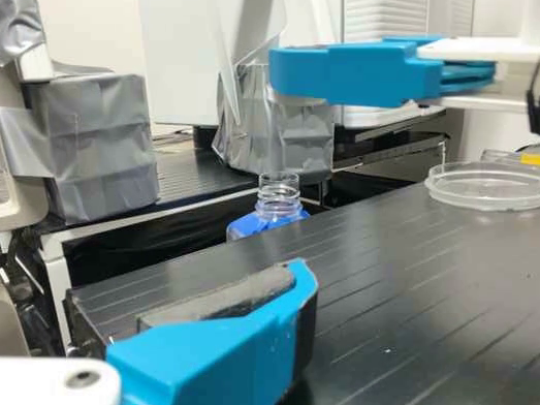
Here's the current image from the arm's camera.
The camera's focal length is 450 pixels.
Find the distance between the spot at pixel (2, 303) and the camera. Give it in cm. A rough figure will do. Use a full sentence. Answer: The depth of the spot at pixel (2, 303) is 33 cm.
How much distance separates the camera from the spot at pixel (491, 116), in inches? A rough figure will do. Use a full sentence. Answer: In this image, the depth of the spot at pixel (491, 116) is roughly 30 in.
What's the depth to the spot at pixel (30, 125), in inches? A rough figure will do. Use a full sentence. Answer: From where the picture was taken, the spot at pixel (30, 125) is about 13 in away.
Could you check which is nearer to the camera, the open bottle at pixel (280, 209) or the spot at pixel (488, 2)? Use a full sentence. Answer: Weighing the open bottle at pixel (280, 209) against the spot at pixel (488, 2) for camera distance, the nearer is the open bottle at pixel (280, 209).
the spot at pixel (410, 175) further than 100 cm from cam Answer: no
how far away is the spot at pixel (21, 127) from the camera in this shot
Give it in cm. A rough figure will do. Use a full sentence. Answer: From the viewpoint of this photo, the spot at pixel (21, 127) is 33 cm away.
